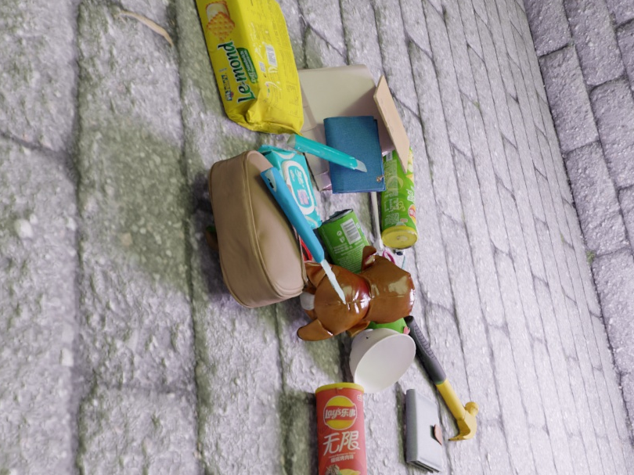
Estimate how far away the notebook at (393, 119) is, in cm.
132.5
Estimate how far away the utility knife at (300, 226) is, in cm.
95.5
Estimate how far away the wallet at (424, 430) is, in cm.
128.0
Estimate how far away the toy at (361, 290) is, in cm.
108.4
